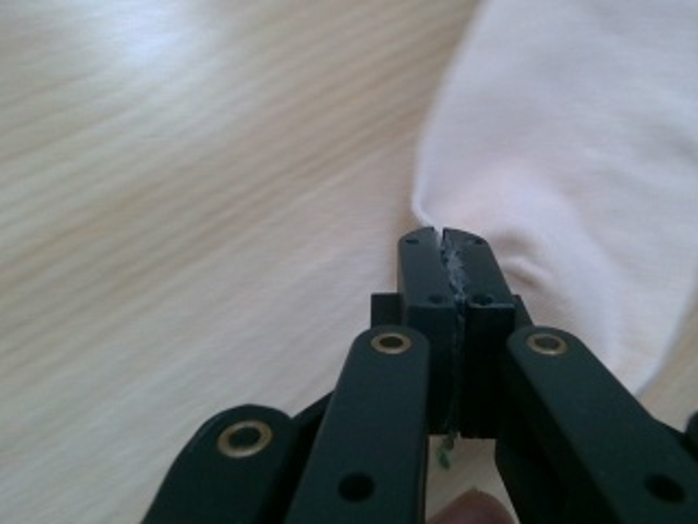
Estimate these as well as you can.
> Work out how far the surface at column 14, row 33 is from the camera's viewpoint. I need it in inches.
Approximately 6.1 in
> How far does the camera sit from the surface at column 155, row 53, in inches?
Approximately 6.1 in
> What depth does the camera see the point at pixel column 605, row 164 at, in inches?
Approximately 5.1 in
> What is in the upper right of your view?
It is a piece of pale, whitish-pink fabric.
> What distance separates the surface at column 22, row 389 from the camera, in inches?
Approximately 4.2 in
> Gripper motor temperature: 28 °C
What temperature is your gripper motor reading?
28 °C
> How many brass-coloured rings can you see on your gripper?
Three
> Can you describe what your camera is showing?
A black gripper with its jaws closed is at the edge of a pale piece of fabric lying on a light wood-grain surface.
